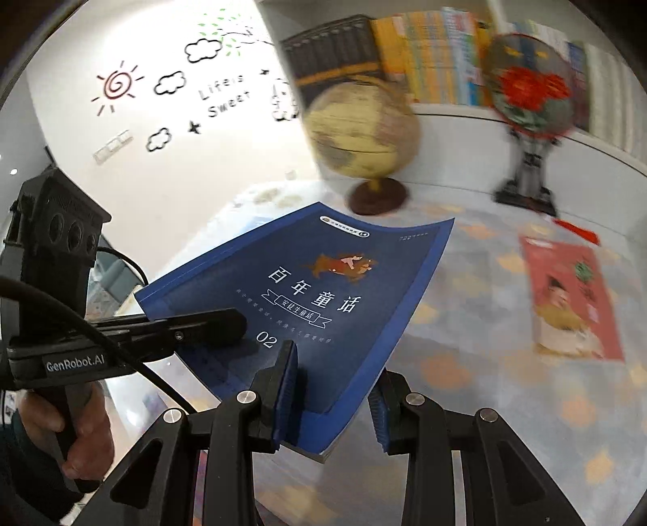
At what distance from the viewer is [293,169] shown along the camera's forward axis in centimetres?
203.1

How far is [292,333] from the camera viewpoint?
0.446ft

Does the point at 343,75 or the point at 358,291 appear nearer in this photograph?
the point at 358,291

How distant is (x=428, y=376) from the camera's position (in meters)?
0.24

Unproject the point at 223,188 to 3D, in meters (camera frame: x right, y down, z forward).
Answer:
(-0.716, -0.678, 1.520)

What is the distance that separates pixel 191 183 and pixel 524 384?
1.73m

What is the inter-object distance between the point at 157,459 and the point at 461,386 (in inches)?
10.46

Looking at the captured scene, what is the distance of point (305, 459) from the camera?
0.22m

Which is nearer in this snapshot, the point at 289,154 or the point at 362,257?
the point at 362,257

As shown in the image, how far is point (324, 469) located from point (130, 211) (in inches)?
59.40

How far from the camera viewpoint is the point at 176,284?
0.15m

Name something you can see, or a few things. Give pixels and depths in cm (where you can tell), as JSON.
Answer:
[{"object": "red book", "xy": [570, 300]}, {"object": "blue book", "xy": [319, 300], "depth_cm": 15.4}]

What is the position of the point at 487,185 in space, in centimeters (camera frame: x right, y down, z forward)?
(34.7, -21.9, 42.4)

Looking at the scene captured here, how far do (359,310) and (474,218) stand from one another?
0.38 meters

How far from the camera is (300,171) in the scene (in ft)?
6.88

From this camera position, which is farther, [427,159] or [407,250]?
[427,159]

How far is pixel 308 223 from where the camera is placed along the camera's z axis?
0.789 ft

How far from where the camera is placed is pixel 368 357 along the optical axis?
0.352 ft
